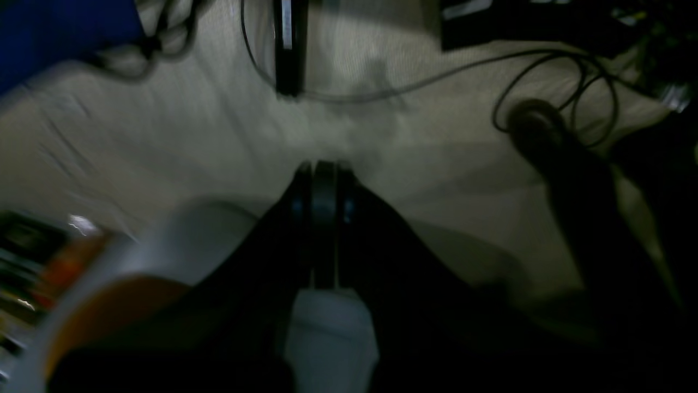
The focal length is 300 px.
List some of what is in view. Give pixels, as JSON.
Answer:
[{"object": "pale grey block", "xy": [330, 332]}]

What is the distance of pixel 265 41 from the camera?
32.1 centimetres
